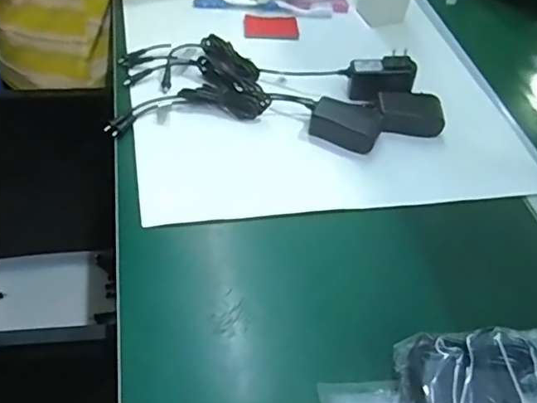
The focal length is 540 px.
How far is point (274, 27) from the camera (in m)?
0.722
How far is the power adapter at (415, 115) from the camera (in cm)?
60.2
